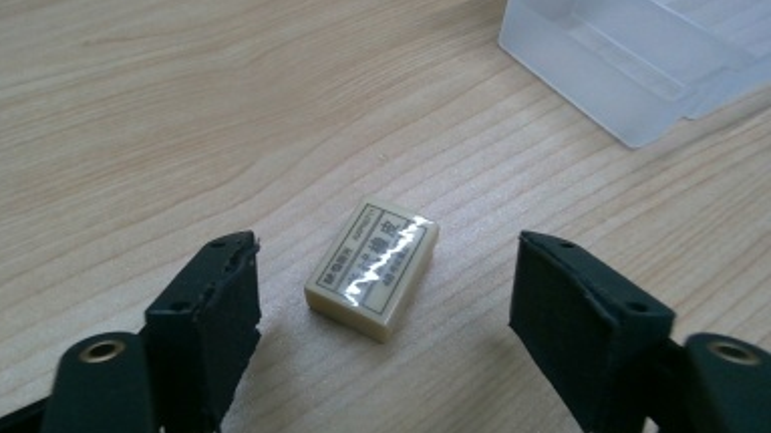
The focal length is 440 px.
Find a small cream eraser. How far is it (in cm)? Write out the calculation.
Location: (363, 280)
Endpoints: (342, 321), (399, 208)
Apparent span = sqrt((399 - 342)^2 + (321 - 208)^2) = 127 px
Physical span: about 3.3 cm
Depth = focal length * physical span / apparent span = 440 * 3.3 / 127 = 11.4 cm
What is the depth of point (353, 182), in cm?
13.8
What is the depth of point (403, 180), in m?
0.138
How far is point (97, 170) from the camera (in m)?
0.142
